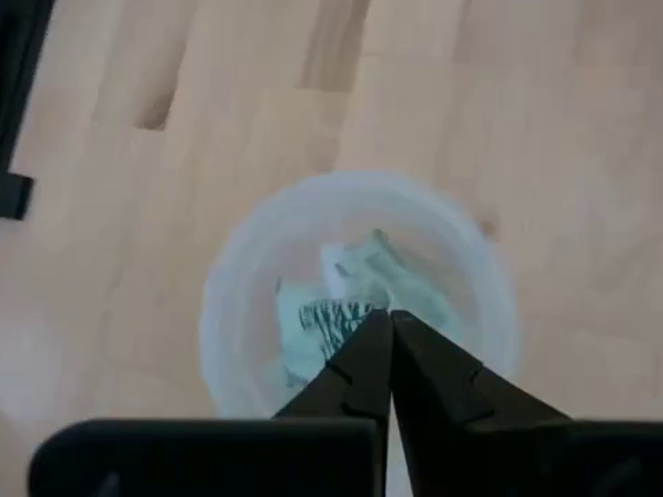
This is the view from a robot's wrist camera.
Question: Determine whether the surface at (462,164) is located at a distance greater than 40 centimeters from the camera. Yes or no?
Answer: no

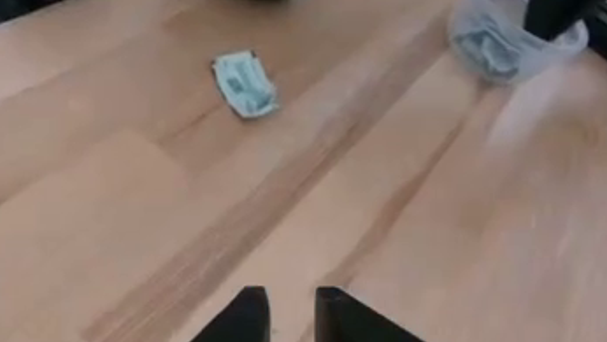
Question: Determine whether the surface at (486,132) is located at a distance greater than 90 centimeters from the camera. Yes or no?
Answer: no

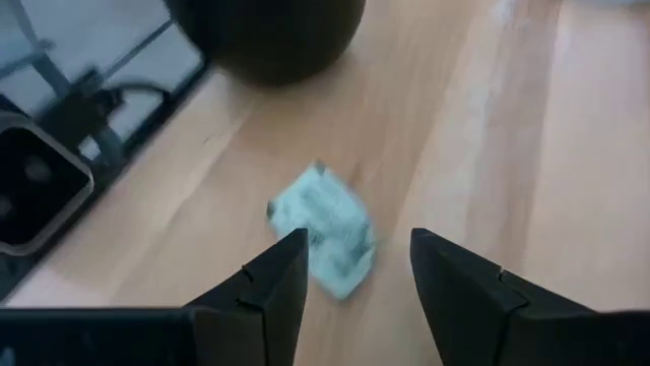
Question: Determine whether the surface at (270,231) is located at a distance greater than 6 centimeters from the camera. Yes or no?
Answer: yes

